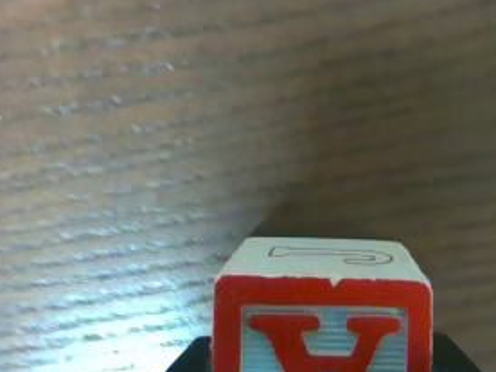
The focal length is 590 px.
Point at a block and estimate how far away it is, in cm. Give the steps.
Location: (324, 313)
Edges: (212, 361), (429, 367)
Apparent span = sqrt((429 - 212)^2 + (367 - 361)^2) = 217 px
True span ≈ 2.9 cm
Distance = focal length * true span / apparent span = 590 * 2.9 / 217 = 7.9 cm
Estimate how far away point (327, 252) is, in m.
0.095
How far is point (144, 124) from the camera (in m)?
0.110
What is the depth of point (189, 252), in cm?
11.1
